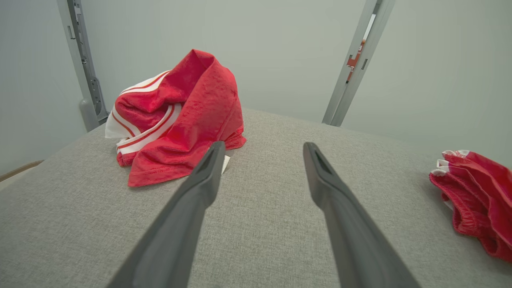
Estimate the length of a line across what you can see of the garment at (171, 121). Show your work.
Real size ~ 16.8 cm
Edge pixels: (116, 151), (236, 87)
Size in the image = sqrt((236 - 116)**2 + (151 - 87)**2) = 136 px
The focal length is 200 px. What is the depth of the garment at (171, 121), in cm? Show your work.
Distance = focal length * real size / size in the image = 200 * 16.8 / 136 = 24.7 cm
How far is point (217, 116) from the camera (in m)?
0.24
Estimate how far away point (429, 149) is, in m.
0.45
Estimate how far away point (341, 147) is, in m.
0.37
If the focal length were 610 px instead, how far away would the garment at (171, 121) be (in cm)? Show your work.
Distance = focal length * real size / size in the image = 610 * 16.8 / 136 = 75.4 cm
